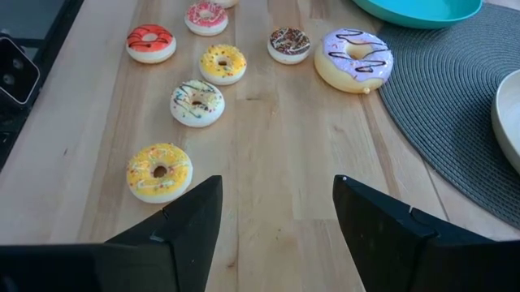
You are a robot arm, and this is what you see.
[request] To stack the lilac-white donut at (353, 55) on top of the yellow sprinkled donut at (223, 64), which way across the picture must the lilac-white donut at (353, 55) be moved, right or left?
[reply] left
[request] Which half, top or bottom, does the lilac-white donut at (353, 55) occupy after the frame is given a three-quarter turn anticlockwise?
[reply] bottom
